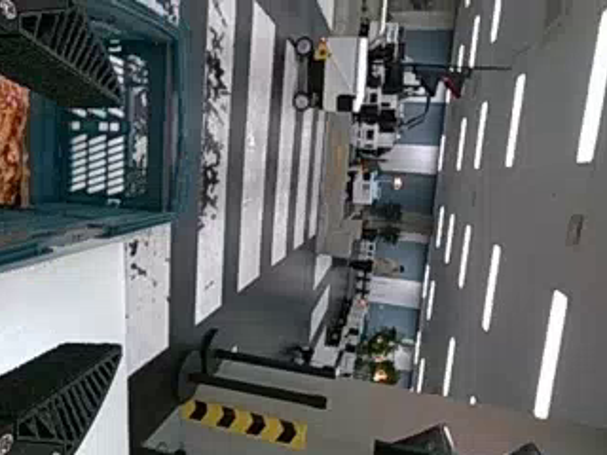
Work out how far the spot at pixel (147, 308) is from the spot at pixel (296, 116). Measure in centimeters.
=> roughly 313 cm
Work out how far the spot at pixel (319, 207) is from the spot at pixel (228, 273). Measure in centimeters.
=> roughly 374 cm
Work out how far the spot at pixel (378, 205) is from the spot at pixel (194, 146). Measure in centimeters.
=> roughly 1259 cm
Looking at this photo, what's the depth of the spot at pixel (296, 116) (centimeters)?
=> I'd say 459 cm.
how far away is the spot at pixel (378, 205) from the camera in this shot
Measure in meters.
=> The camera is 14.51 m from the spot at pixel (378, 205).
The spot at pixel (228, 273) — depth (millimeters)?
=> About 3090 mm.
